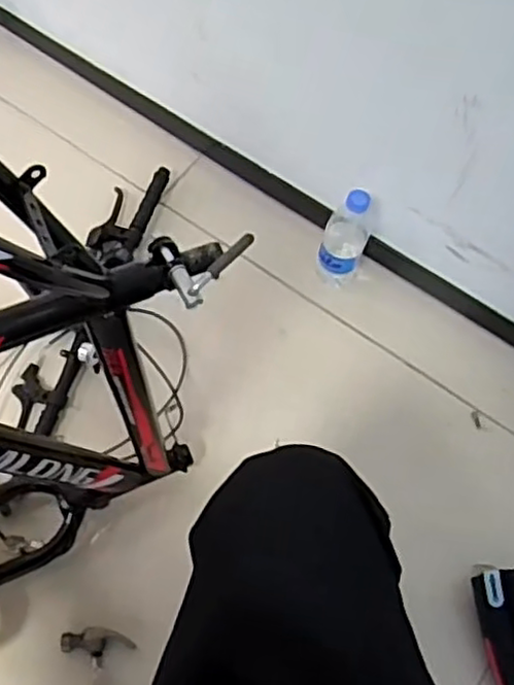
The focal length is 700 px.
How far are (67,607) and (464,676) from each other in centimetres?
52.2

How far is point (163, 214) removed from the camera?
115.4cm

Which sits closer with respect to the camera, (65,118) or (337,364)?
(337,364)

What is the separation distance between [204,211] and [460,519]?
62.0 cm

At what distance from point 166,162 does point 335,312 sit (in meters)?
0.395

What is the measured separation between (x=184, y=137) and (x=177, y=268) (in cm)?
74.9

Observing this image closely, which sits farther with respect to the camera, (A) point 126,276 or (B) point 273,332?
(B) point 273,332

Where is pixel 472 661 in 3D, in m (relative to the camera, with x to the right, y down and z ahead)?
(0.276, 0.410, 0.912)

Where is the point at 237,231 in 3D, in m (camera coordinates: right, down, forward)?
(-0.032, -0.182, 1.138)

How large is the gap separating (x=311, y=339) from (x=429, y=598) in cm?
41.4

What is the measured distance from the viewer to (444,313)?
3.709ft

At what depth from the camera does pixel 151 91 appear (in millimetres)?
1092

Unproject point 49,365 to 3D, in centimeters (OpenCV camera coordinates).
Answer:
(-31.3, 3.4, 104.2)

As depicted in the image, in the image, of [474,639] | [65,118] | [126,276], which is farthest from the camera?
[65,118]

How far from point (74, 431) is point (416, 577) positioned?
533 millimetres

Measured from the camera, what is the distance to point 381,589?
48.3 cm

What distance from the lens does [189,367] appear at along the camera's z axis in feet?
3.481

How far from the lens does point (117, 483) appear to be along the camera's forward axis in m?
0.890

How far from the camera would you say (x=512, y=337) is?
1091 millimetres

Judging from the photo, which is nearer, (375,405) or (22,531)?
(22,531)

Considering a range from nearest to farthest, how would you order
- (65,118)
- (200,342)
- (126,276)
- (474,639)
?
(126,276), (474,639), (200,342), (65,118)

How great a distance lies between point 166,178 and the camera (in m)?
1.157

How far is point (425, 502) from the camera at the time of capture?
3.356 feet
